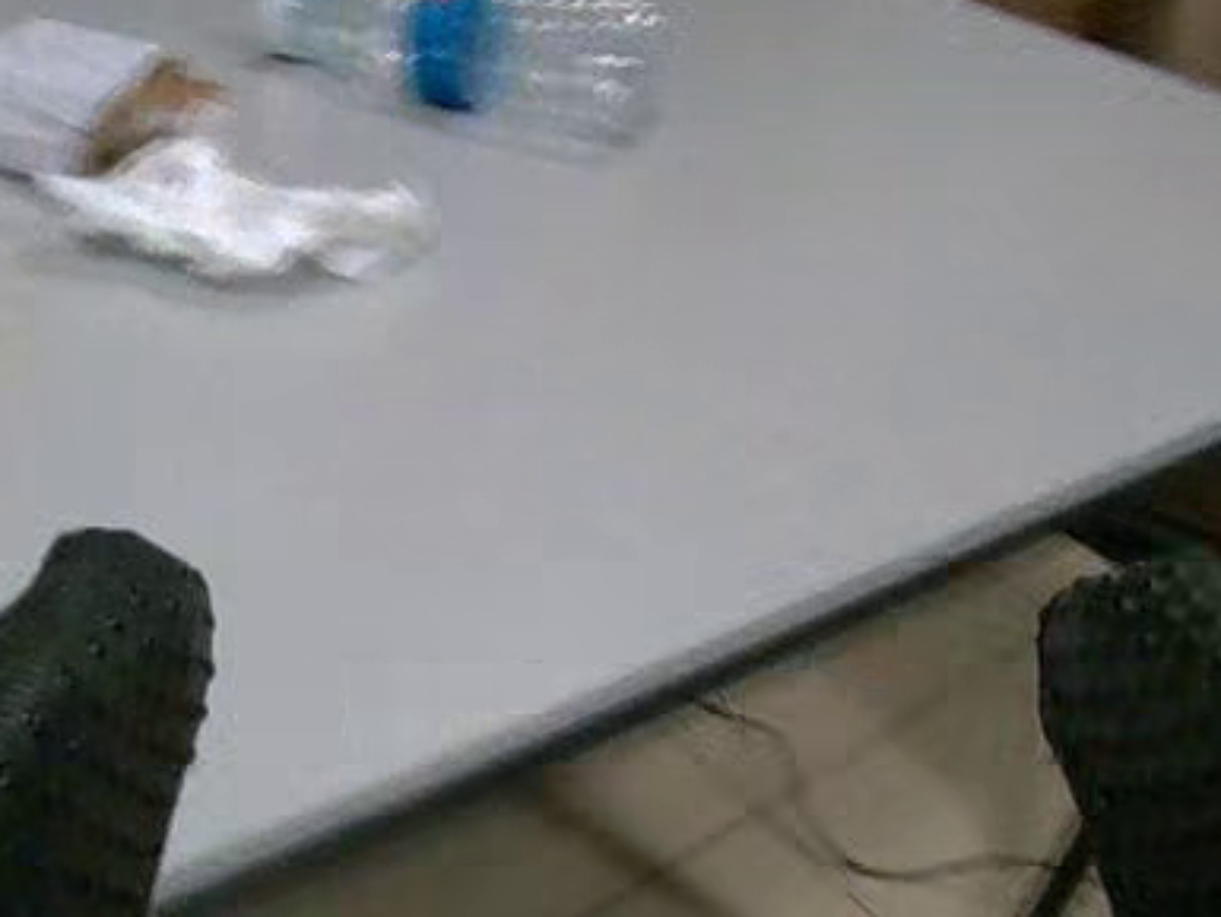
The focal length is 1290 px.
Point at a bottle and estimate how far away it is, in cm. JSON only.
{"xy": [553, 58], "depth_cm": 46.9}
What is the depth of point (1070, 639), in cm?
9.7
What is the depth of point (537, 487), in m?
0.295
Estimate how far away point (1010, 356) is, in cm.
38.5
